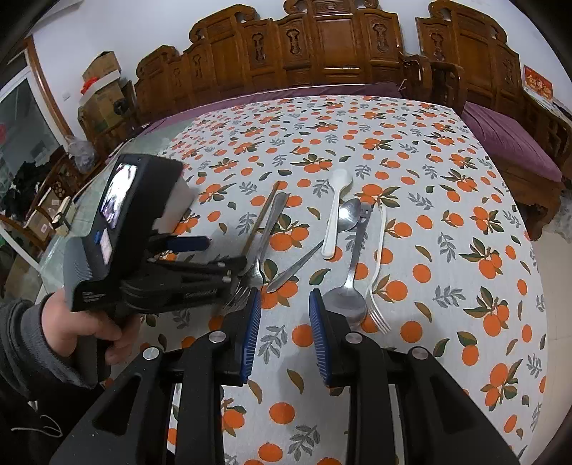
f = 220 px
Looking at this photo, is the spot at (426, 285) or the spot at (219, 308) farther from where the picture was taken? The spot at (219, 308) sits farther back.
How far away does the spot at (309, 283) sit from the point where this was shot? The camera is 21.4 cm from the spot at (309, 283).
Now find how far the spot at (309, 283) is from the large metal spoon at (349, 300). About 4.3 cm.
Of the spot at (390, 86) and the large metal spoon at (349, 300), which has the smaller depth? The large metal spoon at (349, 300) is closer.
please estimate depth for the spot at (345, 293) That's 19.9 cm.
